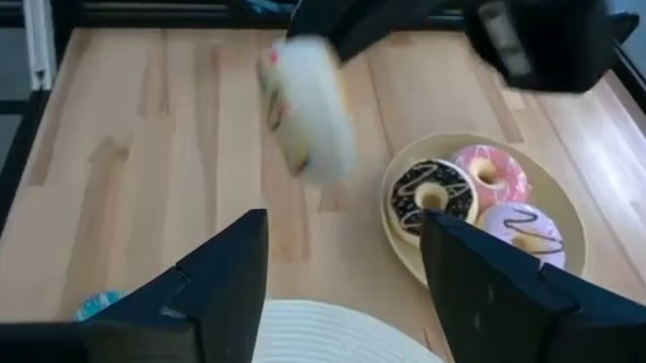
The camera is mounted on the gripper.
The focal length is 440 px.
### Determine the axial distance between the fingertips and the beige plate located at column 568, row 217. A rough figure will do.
28 cm

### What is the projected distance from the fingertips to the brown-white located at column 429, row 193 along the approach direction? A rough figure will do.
27 cm

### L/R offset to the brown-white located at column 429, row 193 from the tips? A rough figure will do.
right by 10 cm

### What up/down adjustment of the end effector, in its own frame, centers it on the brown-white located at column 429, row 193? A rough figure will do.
down by 12 cm

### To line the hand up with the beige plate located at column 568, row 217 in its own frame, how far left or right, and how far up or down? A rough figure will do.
right by 24 cm; down by 15 cm

